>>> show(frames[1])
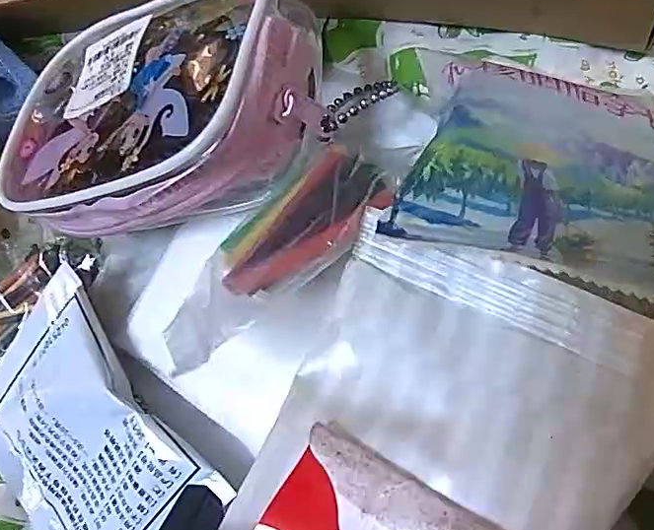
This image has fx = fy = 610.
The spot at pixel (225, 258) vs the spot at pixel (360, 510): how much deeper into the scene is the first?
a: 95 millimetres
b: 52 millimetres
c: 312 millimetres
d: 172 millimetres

b

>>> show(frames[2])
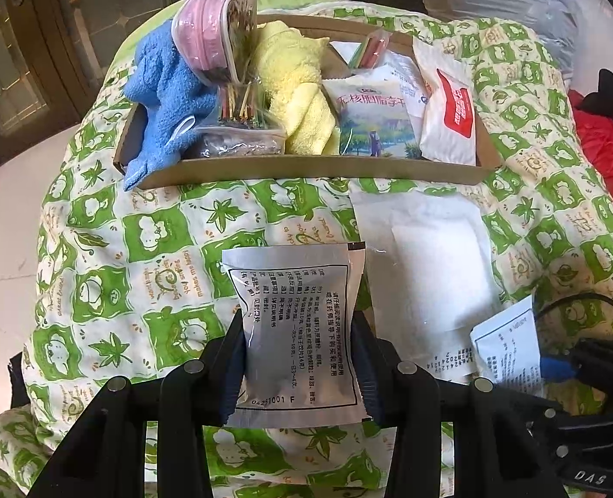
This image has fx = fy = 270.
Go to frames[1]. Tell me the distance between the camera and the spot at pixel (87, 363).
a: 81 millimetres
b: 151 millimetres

b

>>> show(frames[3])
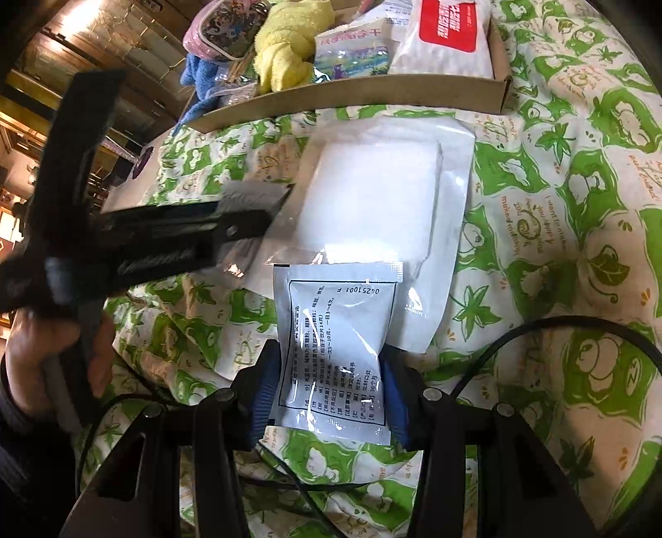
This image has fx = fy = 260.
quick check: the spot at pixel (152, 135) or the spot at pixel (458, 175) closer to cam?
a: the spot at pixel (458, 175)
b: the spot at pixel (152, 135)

a

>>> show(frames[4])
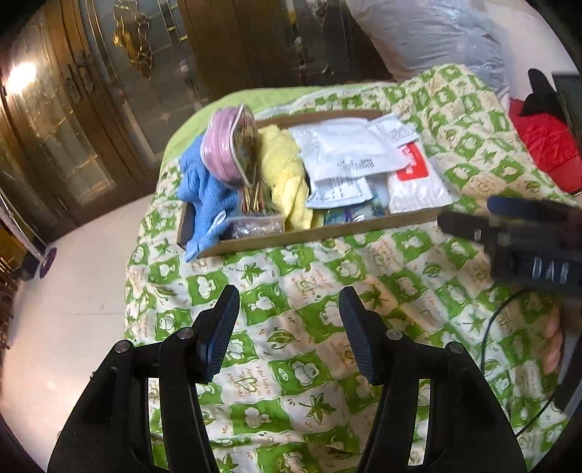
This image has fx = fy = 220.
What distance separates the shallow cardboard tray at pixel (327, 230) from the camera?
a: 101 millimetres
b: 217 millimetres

b

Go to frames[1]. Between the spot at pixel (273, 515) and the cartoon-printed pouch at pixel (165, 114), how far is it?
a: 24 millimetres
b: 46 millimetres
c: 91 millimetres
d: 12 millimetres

c

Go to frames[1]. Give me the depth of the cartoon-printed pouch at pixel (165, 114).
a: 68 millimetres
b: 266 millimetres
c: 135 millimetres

c

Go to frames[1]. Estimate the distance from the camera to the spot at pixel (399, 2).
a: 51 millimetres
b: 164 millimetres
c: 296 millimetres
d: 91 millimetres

b

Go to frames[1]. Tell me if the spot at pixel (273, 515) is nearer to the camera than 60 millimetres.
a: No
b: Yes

a

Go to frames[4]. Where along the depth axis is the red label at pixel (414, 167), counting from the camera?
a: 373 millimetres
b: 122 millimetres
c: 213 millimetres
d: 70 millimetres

c

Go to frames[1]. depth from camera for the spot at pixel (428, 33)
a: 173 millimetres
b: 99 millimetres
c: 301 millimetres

a

